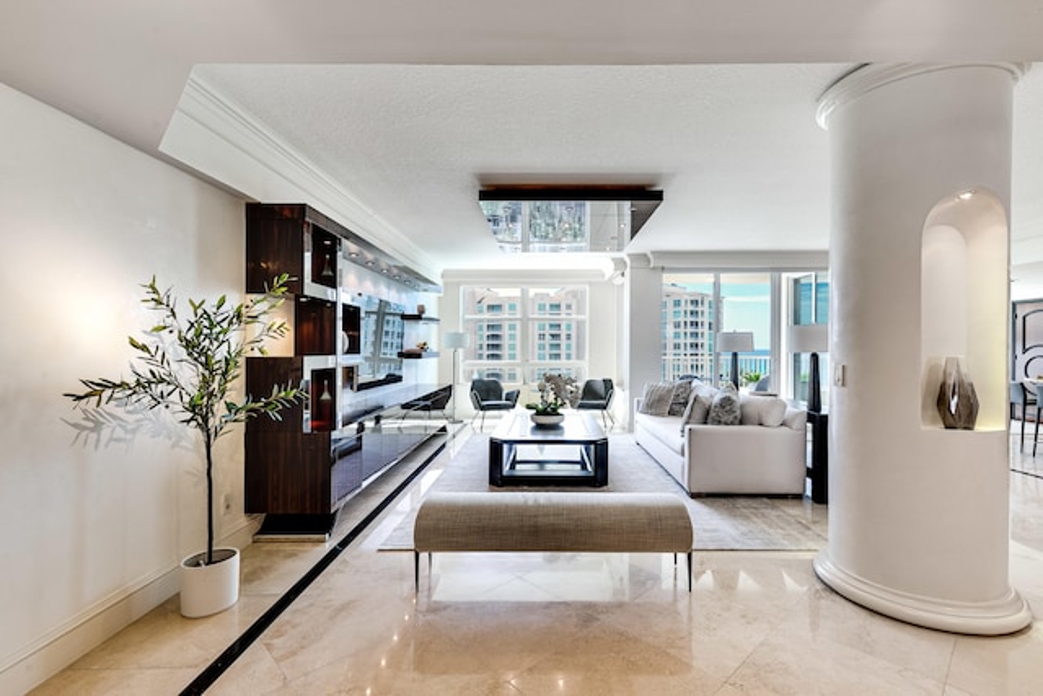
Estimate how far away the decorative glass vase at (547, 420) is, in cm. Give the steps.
Edge pixels: (530, 418), (564, 420)
True span ≈ 34.5 cm
Apparent span = √((564 − 530)² + (420 − 418)²) = 34 px
Focal length ≈ 480 px
Distance from the camera = focal length × true span ÷ apparent span = 480 × 34.5 ÷ 34 = 487.1 cm
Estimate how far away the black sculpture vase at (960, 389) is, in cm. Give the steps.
Edge pixels: (956, 357), (952, 429)
True span ≈ 35.1 cm
Apparent span = √((956 − 952)² + (429 − 357)²) = 72 px
Distance from the camera = focal length × true span ÷ apparent span = 480 × 35.1 ÷ 72 = 234.0 cm
